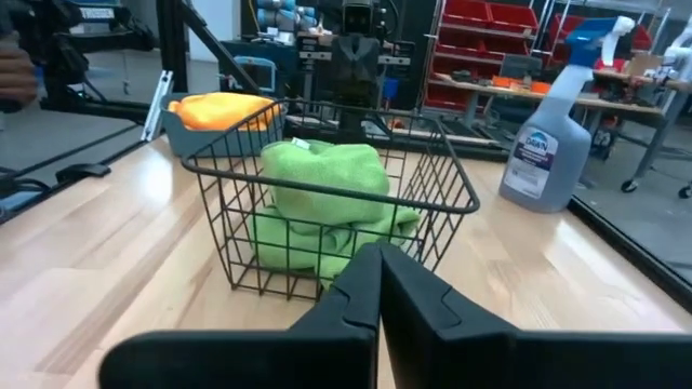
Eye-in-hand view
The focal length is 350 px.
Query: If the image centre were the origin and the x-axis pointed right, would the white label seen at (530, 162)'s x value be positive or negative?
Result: positive
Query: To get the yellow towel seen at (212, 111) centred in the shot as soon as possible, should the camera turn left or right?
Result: left
